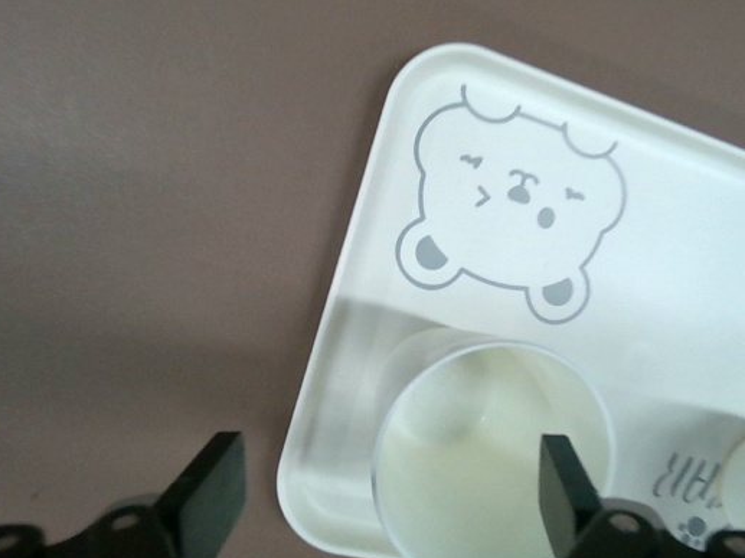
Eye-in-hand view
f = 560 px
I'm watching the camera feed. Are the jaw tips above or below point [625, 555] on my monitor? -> above
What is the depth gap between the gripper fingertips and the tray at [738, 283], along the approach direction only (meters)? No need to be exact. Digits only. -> 0.12
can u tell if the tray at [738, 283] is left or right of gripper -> right
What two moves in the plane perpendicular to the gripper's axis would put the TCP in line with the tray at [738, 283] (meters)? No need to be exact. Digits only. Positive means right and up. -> (0.17, 0.04)
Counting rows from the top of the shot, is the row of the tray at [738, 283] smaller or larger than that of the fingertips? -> smaller
